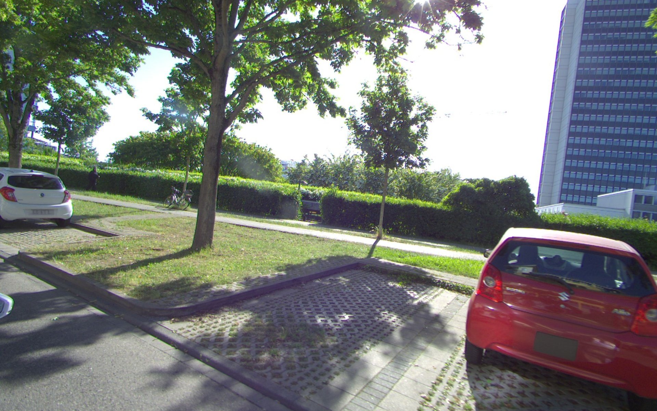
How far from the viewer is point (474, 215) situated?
50.8ft

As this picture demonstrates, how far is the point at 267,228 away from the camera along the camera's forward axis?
12.3 meters

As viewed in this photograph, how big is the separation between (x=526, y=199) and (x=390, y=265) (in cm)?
1049

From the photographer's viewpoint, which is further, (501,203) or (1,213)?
(501,203)

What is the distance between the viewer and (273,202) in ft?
62.2

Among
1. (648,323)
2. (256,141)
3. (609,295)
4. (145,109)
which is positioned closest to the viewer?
(648,323)

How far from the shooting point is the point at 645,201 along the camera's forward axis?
68570 mm

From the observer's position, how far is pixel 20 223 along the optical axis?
31.5ft

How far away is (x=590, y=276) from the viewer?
3.83 metres

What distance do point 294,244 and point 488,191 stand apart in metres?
10.8

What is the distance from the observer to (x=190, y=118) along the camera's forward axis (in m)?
15.9

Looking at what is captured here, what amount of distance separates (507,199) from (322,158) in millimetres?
23886

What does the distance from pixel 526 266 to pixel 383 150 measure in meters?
9.50

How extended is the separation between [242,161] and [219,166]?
34310 mm

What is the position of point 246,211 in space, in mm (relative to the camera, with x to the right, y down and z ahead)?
(-4792, -160, 19451)

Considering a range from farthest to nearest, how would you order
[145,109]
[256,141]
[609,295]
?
[256,141]
[145,109]
[609,295]

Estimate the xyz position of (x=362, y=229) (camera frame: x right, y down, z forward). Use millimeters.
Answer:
(1626, 722, 16651)

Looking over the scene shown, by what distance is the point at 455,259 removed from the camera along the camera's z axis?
30.5 ft

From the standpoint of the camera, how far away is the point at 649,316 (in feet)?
9.05

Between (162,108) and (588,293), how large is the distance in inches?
696

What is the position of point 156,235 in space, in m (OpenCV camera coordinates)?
(-4.88, 0.55, 9.48)

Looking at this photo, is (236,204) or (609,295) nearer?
(609,295)

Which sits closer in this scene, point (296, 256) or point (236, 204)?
point (296, 256)
